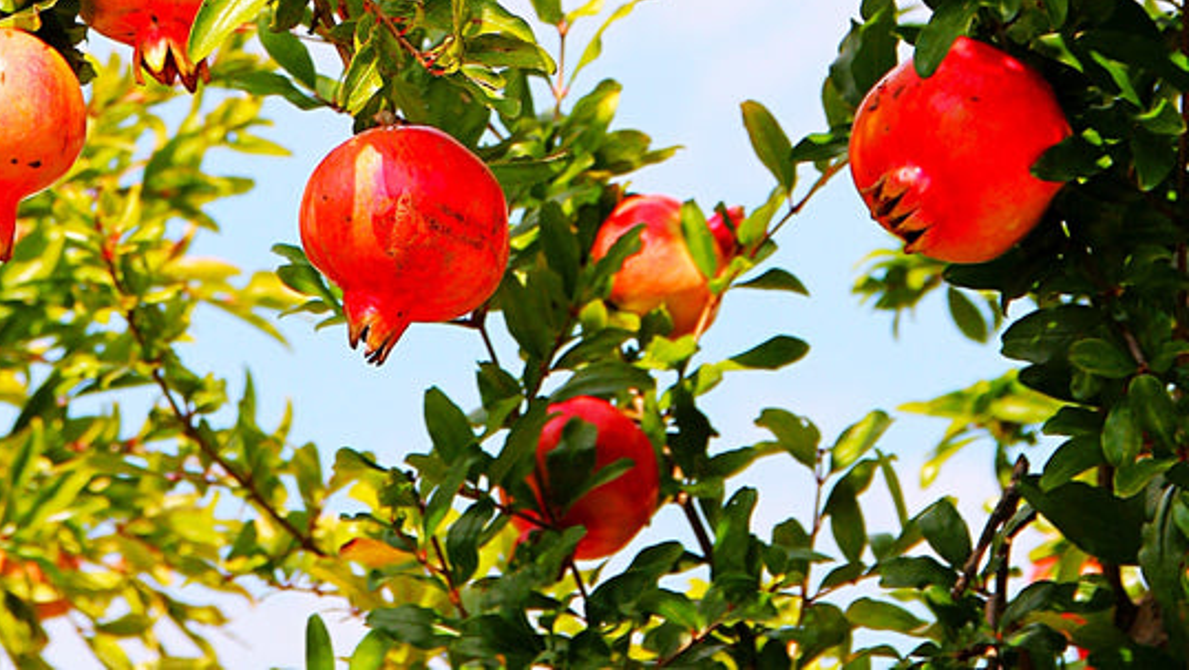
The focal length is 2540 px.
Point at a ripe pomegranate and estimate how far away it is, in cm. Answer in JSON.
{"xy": [405, 231], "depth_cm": 114.7}
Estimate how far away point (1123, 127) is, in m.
1.358
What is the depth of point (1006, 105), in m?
1.317
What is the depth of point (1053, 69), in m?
1.392
